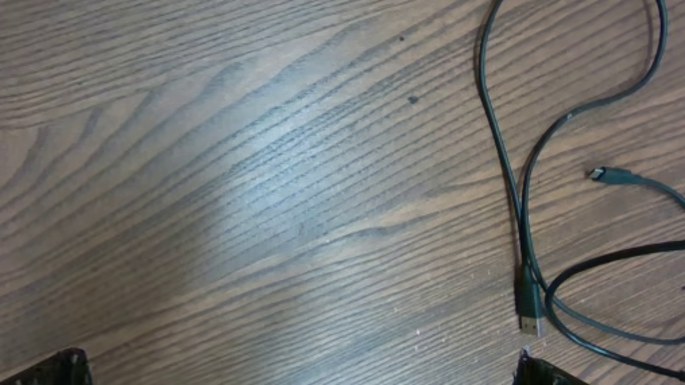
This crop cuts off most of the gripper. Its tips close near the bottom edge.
How big is the sideways gap from the hand to the small plug connector at (x=527, y=290), and which way?
[A] right by 15.0 centimeters
[B] left by 15.0 centimeters
A
Compute the depth of the small plug connector at (x=527, y=290) in camera coordinates.
[A] 3.7 centimeters
[B] 14.9 centimeters
[C] 7.4 centimeters
[D] 30.0 centimeters
D
